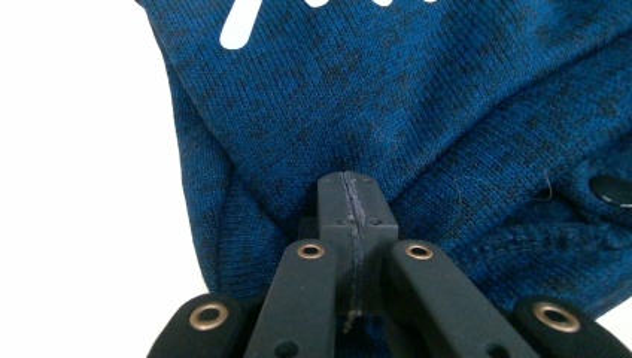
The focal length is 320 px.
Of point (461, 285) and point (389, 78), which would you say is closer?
point (461, 285)

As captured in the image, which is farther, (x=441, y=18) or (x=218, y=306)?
(x=441, y=18)

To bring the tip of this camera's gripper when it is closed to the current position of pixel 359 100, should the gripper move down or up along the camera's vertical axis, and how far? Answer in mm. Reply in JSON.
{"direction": "up", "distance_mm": 38}

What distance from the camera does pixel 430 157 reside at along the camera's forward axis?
123mm

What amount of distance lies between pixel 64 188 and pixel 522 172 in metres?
0.169

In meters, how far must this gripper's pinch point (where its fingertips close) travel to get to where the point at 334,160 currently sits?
0.019

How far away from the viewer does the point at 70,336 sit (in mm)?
106

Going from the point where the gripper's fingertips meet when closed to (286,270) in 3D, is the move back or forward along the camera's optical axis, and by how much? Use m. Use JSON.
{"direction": "back", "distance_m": 0.048}

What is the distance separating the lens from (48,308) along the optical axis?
0.355 feet

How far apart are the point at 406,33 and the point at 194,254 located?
120 millimetres

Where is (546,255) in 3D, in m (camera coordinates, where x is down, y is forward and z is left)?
(0.025, 0.104, -0.074)

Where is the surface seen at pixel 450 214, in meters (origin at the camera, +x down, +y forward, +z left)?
(0.012, 0.113, -0.047)

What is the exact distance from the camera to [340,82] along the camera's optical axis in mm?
124

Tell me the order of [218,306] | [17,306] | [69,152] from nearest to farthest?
[218,306]
[17,306]
[69,152]

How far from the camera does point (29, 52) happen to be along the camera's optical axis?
0.476 feet

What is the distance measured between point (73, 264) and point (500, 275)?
0.145 meters

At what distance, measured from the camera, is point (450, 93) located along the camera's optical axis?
0.127 metres

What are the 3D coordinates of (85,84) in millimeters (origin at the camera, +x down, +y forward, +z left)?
(-42, 140, 101)

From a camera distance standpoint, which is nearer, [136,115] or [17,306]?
[17,306]

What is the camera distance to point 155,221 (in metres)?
0.120

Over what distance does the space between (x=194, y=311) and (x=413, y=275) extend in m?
0.042

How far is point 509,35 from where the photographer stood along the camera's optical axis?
0.405 feet

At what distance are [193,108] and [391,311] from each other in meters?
0.100

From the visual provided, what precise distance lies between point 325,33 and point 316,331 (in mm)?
111

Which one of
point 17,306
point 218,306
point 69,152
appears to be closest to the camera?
point 218,306

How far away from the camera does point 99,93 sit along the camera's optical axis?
5.47 inches

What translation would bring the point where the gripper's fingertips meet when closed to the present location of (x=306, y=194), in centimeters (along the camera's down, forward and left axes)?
(-0.2, 1.2, 1.3)
